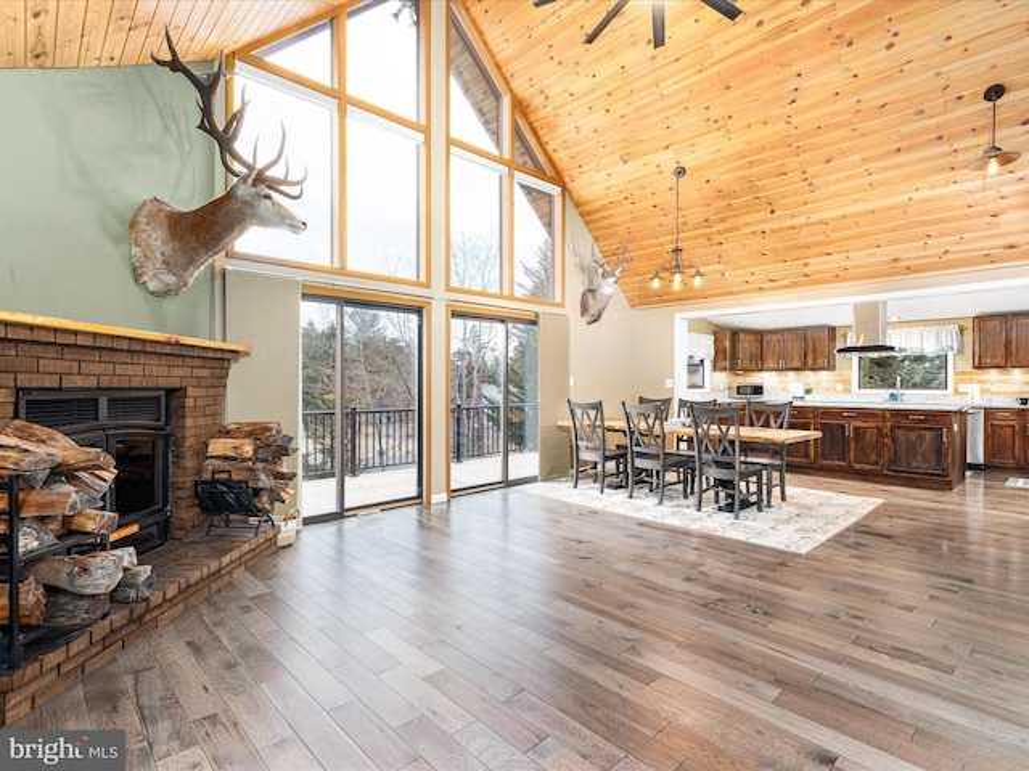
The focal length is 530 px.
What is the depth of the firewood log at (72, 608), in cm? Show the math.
Opposite edges: (45, 607), (109, 612)
Physical size ≈ 26.1 cm
Size in pixels = √((109 - 45)² + (612 - 607)²) = 64 px
Depth = focal length · physical size / size in pixels = 530 · 26.1 / 64 = 216.1 cm
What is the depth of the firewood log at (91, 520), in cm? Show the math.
Opposite edges: (65, 520), (118, 523)
Physical size ≈ 21.8 cm
Size in pixels = √((118 - 65)² + (523 - 520)²) = 53 px
Depth = focal length · physical size / size in pixels = 530 · 21.8 / 53 = 218.0 cm
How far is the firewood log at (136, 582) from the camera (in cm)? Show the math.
Opposite edges: (114, 589), (154, 589)
Physical size ≈ 18.7 cm
Size in pixels = 154 - 114 = 40 px
Depth = focal length · physical size / size in pixels = 530 · 18.7 / 40 = 247.8 cm
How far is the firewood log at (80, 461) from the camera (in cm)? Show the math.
Opposite edges: (53, 468), (114, 465)
Physical size ≈ 25.5 cm
Size in pixels = √((114 - 53)² + (468 - 465)²) = 61 px
Depth = focal length · physical size / size in pixels = 530 · 25.5 / 61 = 221.6 cm
